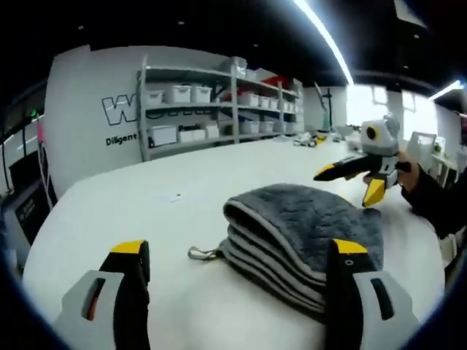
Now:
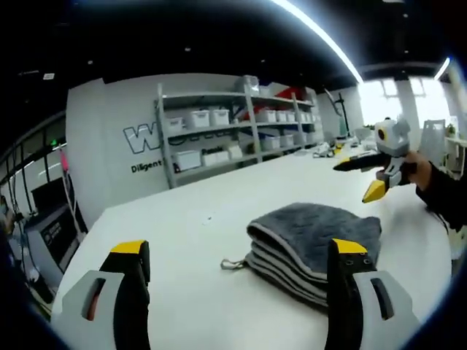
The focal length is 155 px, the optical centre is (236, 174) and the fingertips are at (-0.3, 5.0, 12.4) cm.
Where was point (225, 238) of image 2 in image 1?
[194, 220]
